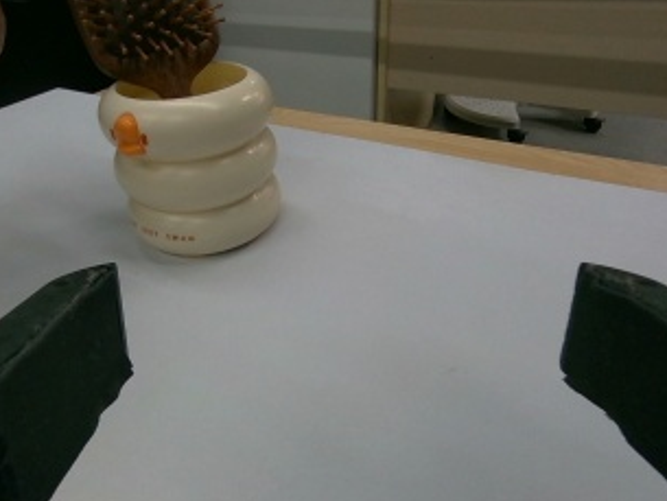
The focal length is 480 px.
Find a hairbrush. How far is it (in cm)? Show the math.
Location: (149, 27)
Opposite edges: (84, 43), (217, 43)
Span in pixels = 217 - 84 = 133 px
Actual span ≈ 7.5 cm
Depth = focal length · actual span / span in pixels = 480 · 7.5 / 133 = 27.1 cm
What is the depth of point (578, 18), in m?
1.14
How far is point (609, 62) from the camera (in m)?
1.16
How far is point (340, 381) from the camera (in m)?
0.22
